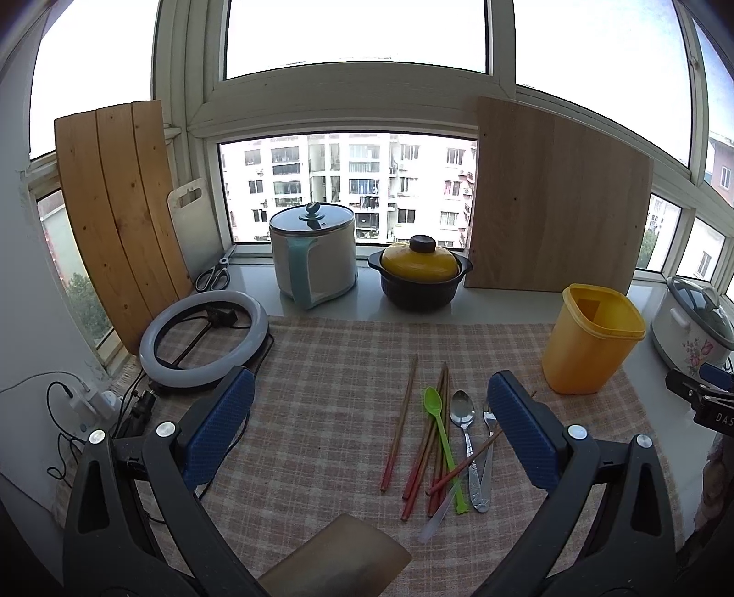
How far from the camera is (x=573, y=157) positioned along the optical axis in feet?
1.444

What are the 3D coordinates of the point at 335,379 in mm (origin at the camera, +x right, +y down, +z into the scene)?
(-46, 127, 386)

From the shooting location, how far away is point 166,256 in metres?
0.475

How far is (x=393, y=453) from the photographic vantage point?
28.7 cm

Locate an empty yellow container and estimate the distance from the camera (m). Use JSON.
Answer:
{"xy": [590, 340], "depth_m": 0.274}

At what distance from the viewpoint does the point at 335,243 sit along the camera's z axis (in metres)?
0.490

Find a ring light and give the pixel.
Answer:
(202,340)

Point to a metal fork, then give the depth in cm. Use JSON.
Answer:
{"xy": [488, 461], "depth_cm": 26.9}

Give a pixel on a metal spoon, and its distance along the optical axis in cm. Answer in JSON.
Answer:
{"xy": [464, 427], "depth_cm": 31.2}

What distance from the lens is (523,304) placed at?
1.783 ft

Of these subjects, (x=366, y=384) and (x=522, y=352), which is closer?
(x=366, y=384)

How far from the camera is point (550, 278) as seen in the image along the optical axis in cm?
56.9

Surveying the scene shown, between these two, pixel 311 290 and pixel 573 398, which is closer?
pixel 573 398

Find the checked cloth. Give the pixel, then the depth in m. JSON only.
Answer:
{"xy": [321, 368], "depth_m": 0.403}

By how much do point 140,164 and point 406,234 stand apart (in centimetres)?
62.5

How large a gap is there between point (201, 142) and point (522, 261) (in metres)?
0.795

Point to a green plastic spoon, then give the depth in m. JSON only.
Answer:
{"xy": [433, 403], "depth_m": 0.336}

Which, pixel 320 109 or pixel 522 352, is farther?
pixel 320 109

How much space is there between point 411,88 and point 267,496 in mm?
683

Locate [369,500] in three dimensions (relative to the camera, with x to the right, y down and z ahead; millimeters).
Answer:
(2, 224, 240)

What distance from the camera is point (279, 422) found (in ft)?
1.055

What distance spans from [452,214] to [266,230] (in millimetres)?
477

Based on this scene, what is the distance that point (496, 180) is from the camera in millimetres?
491
